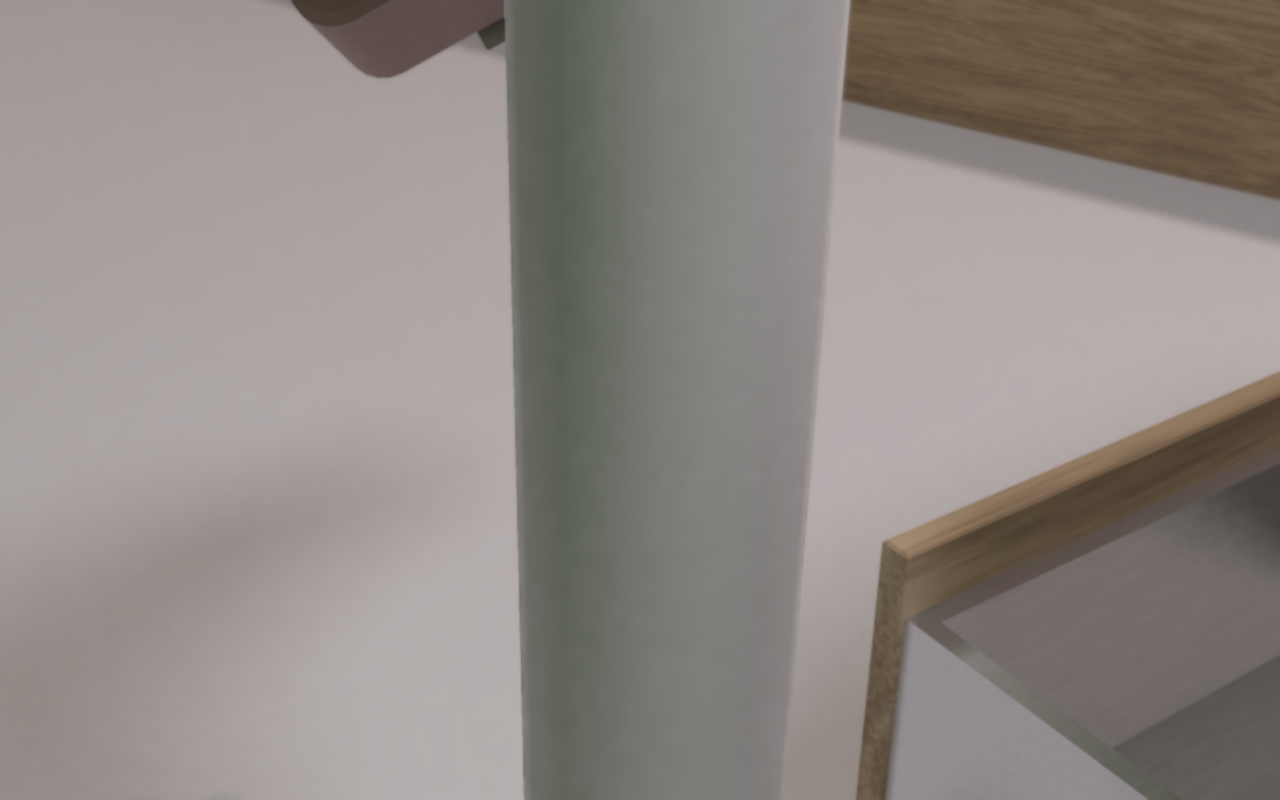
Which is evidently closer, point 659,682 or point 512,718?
point 659,682

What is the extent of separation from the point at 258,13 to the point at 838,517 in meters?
0.850

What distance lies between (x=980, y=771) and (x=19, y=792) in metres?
0.366

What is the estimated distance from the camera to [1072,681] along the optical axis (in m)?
0.636

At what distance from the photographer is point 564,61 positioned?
0.844ft

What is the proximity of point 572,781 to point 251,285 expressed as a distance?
0.760m

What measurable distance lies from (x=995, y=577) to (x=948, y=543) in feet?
0.111

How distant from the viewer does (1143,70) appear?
46.89 inches

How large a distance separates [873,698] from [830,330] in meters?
0.438

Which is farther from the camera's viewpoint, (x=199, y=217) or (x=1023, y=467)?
(x=199, y=217)

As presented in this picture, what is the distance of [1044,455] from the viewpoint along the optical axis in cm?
89.7

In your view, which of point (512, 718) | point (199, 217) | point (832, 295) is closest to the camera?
point (512, 718)

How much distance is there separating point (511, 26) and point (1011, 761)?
1.157 ft

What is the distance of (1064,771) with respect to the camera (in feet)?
1.732

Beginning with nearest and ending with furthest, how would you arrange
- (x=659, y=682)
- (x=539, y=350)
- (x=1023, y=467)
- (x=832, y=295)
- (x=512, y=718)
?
(x=539, y=350)
(x=659, y=682)
(x=512, y=718)
(x=1023, y=467)
(x=832, y=295)

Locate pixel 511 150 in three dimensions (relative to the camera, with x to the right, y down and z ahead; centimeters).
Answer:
(-2.1, -4.0, 28.3)

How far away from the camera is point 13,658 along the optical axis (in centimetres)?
74.5

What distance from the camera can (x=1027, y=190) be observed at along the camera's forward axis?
1.187 m

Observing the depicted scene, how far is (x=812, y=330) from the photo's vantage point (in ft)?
0.955

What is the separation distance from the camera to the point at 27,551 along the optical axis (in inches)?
31.96

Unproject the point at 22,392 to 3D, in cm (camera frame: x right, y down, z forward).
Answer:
(-32.8, -0.4, 93.6)

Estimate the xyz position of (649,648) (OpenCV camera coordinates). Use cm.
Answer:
(0.2, 4.4, 30.9)

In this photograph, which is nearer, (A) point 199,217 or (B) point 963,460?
(B) point 963,460
